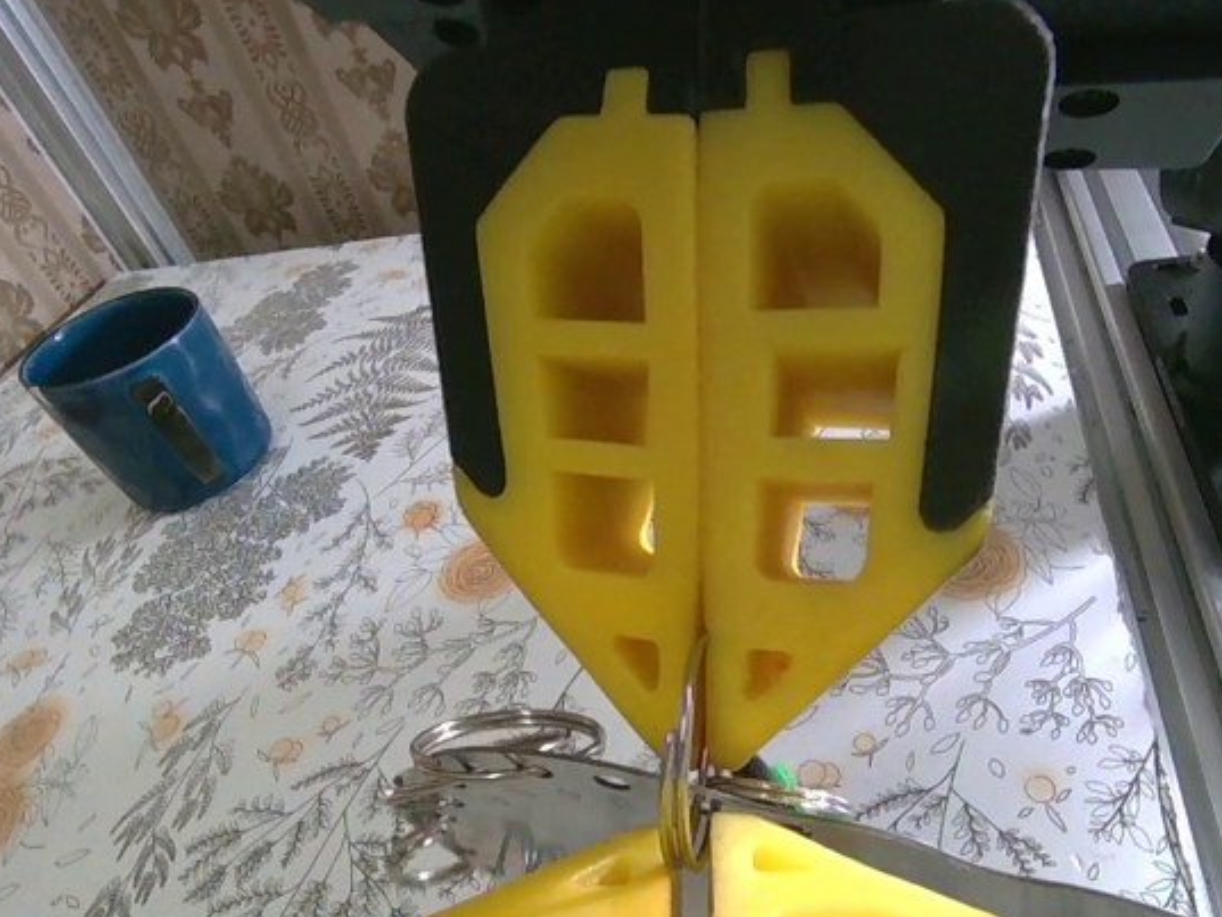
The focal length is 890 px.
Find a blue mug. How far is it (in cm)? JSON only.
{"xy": [139, 378], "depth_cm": 40.8}
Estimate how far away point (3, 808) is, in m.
0.34
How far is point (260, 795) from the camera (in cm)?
32.5
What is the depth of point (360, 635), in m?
0.38
